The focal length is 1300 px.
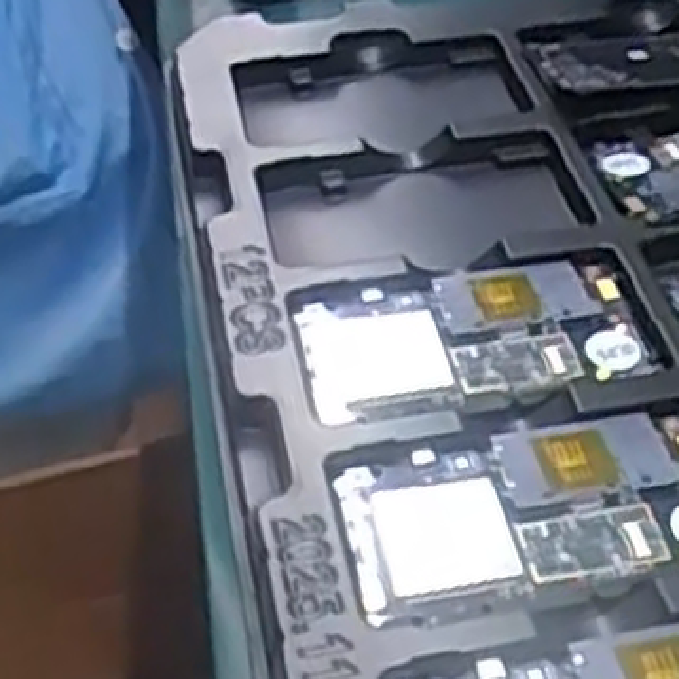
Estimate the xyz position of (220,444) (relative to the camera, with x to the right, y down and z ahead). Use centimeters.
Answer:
(-4.1, 3.6, 45.4)

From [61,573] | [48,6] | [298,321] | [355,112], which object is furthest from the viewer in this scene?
[48,6]

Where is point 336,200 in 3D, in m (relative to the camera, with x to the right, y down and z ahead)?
(-0.001, -0.063, 0.582)

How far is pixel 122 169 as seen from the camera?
1052 mm

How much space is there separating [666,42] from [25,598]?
0.554 metres

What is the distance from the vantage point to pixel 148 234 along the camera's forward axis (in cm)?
106.0

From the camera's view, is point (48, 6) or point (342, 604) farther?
point (48, 6)

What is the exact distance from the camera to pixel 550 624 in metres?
0.402

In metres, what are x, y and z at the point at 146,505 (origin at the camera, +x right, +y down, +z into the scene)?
(-0.125, 0.107, 0.863)

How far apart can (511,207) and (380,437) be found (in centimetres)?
16.8

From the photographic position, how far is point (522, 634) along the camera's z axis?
1.310 feet

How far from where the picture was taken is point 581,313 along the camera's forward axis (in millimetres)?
499

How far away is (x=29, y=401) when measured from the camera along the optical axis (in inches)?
45.65

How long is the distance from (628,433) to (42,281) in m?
0.723

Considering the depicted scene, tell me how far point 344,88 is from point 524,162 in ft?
0.356

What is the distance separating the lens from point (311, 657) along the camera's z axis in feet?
1.268

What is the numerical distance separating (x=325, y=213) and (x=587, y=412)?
0.564 ft

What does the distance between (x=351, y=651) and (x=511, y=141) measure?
27.9 cm

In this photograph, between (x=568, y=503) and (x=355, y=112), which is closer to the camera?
(x=568, y=503)

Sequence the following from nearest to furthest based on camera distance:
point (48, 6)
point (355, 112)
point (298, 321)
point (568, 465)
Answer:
point (568, 465), point (298, 321), point (355, 112), point (48, 6)

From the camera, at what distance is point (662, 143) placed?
0.575m

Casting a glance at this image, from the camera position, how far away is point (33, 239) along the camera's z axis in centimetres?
106.4
